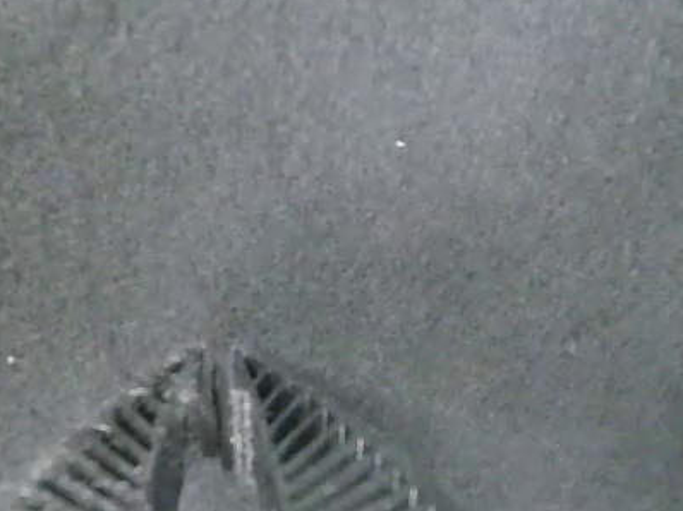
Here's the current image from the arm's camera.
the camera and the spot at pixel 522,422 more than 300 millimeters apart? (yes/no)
no

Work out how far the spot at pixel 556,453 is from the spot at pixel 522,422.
8 millimeters

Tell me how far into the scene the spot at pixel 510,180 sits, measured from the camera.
127 millimeters

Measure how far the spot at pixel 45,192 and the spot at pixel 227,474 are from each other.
54 millimeters

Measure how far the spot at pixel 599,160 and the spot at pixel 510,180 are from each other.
14 millimeters

